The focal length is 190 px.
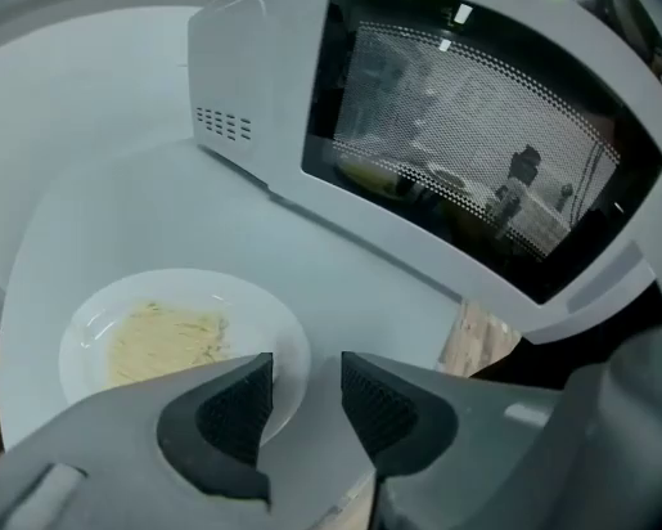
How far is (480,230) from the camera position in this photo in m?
0.131

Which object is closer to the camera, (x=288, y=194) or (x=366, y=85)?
(x=366, y=85)

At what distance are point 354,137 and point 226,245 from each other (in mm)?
146

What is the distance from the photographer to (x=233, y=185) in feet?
0.728

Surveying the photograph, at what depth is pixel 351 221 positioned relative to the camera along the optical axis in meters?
0.180

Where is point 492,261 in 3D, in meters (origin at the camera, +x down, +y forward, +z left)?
(-0.002, 0.136, -0.133)

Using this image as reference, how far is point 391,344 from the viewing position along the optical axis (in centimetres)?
14.0

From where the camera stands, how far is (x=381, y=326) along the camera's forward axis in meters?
0.147

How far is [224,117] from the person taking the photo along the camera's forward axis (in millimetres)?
198

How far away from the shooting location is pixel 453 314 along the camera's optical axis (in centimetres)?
16.6

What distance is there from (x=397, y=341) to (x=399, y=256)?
76mm

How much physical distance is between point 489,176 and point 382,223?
0.091m

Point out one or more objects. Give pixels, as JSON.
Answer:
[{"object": "white table", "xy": [151, 198]}]

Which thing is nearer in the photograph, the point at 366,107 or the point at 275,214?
the point at 366,107

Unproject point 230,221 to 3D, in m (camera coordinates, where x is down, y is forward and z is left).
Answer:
(-0.045, 0.184, 0.104)

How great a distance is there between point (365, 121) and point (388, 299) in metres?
0.144

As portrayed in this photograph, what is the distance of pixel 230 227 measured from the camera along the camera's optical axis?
0.179 m
